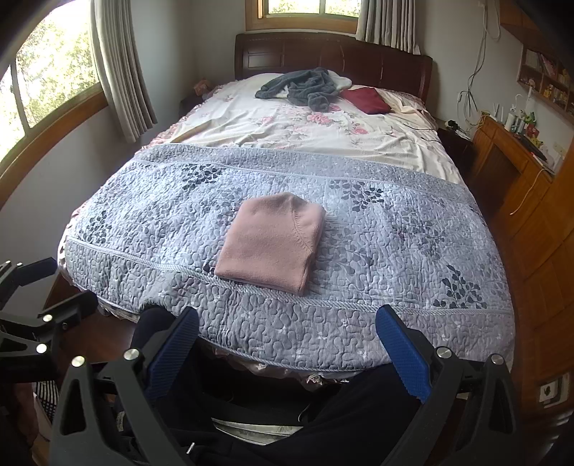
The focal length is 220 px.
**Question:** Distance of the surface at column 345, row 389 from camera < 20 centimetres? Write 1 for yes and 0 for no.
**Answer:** 0

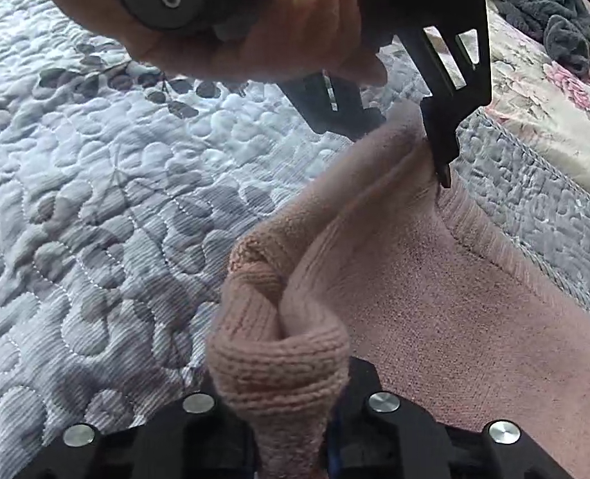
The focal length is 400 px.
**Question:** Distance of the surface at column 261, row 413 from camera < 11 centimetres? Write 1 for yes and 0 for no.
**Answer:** 1

